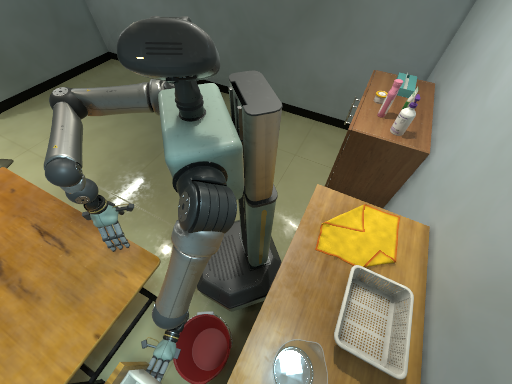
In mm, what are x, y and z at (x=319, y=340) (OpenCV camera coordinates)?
(181, 424, 644)

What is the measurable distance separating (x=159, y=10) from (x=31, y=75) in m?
1.770

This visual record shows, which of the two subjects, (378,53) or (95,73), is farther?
(95,73)

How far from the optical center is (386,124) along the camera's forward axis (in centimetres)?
129.4

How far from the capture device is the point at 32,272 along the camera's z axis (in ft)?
2.704

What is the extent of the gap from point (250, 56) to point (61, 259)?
95.76 inches

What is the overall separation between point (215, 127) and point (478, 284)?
73.8 cm

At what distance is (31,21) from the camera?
2.572 meters

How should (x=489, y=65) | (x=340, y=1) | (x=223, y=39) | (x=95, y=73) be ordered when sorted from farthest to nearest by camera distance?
(x=95, y=73), (x=223, y=39), (x=340, y=1), (x=489, y=65)

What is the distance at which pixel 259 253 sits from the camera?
117.2 centimetres

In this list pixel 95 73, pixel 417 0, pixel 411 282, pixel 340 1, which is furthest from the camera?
pixel 95 73

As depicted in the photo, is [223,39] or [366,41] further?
[223,39]

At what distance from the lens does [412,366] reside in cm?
61.1

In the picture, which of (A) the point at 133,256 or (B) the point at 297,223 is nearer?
(A) the point at 133,256

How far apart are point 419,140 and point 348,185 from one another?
0.484m

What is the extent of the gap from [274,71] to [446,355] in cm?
254.9

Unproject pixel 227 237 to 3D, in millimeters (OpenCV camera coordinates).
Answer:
(-183, 293, 1452)

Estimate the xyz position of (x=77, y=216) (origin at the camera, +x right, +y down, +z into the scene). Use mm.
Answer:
(-764, 105, 966)

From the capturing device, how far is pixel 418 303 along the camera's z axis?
2.313 feet

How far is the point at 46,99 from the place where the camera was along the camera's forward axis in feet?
9.207

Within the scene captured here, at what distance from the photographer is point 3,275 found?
817 mm

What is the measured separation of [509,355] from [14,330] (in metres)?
1.277

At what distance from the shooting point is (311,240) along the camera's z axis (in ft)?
2.714
